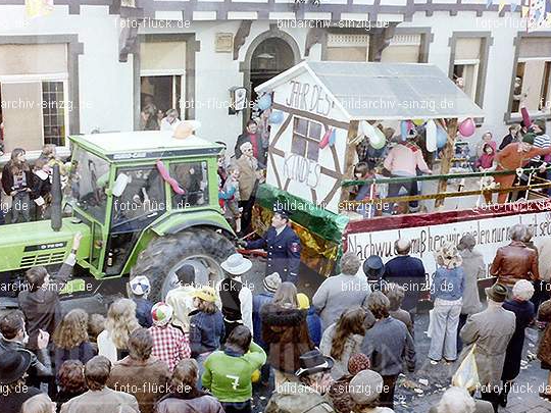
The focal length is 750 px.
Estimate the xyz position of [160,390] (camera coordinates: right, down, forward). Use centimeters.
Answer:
(-75, 119, 486)

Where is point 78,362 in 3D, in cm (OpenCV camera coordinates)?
(-125, 99, 473)

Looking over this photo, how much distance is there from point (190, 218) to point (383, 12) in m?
8.05

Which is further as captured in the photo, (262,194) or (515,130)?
(515,130)

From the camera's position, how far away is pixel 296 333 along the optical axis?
240 inches

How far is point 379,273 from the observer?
284 inches

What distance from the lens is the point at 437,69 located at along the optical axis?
10590mm

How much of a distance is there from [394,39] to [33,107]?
7506 millimetres

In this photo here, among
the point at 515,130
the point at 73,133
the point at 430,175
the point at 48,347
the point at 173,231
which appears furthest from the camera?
the point at 515,130

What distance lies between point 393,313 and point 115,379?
8.12 feet

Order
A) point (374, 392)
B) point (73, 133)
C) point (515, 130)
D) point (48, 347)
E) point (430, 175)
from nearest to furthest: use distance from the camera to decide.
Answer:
point (374, 392) < point (48, 347) < point (430, 175) < point (73, 133) < point (515, 130)

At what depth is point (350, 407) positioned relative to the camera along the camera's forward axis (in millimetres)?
4335

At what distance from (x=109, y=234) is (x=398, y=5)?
8925 millimetres

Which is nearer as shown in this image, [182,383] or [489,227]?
[182,383]

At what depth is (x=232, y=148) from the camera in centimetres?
1383

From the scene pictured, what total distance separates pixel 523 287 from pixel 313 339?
188 cm

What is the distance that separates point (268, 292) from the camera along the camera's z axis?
23.2 feet

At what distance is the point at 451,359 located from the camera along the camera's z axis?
7719 millimetres

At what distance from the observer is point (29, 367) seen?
5.09 metres

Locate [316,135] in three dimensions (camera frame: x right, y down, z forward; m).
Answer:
(0.52, -0.90, 9.47)

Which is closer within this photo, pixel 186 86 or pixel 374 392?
pixel 374 392

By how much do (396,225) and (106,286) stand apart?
3.42 m

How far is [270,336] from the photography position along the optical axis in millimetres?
6115
